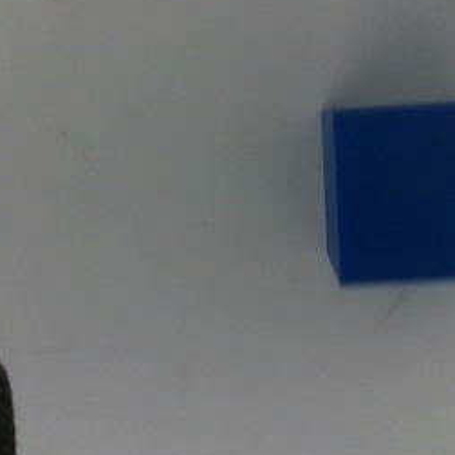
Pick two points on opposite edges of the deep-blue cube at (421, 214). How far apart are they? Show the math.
Real span ≈ 5.0 cm
Opposite edges: (417, 105), (424, 281)
Span in the image = √((424 − 417)² + (281 − 105)²) = 176 px
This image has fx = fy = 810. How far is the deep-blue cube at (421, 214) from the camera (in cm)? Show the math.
Depth = focal length × real span ÷ span in the image = 810 × 5.0 ÷ 176 = 23.0 cm
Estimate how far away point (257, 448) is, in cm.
29.3
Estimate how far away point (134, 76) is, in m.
0.283
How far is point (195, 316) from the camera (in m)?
0.290
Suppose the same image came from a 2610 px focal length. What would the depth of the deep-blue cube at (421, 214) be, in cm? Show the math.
Depth = focal length × real span ÷ span in the image = 2610 × 5.0 ÷ 176 = 74.1 cm
